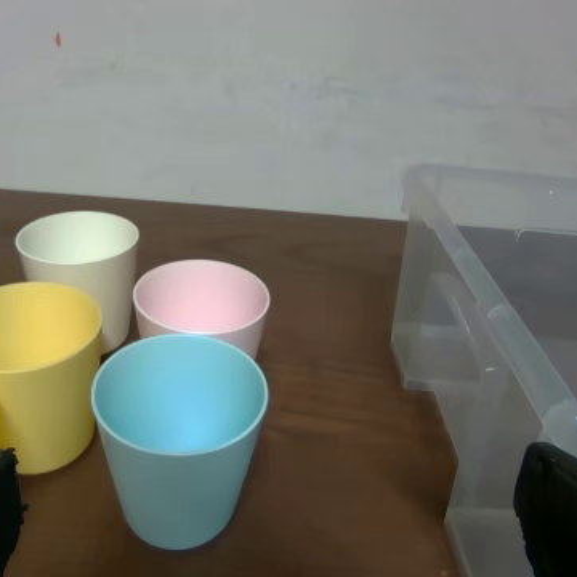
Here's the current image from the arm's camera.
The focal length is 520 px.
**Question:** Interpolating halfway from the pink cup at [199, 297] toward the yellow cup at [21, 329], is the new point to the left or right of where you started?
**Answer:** Left

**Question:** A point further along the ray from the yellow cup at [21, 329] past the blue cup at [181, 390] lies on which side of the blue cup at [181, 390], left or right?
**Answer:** Right

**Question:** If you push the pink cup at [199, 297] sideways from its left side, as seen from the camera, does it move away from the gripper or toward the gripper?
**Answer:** Toward the gripper

